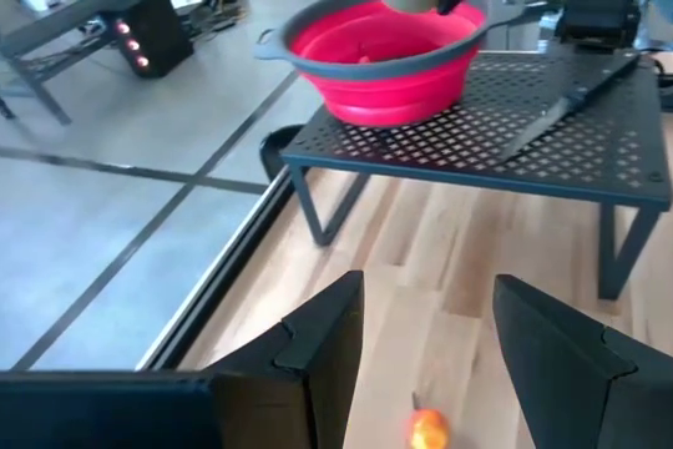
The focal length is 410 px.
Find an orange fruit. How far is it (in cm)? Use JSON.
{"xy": [429, 429], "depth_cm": 30.1}
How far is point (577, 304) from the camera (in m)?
0.379
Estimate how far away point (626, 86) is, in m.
0.373
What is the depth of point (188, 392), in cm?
3.5
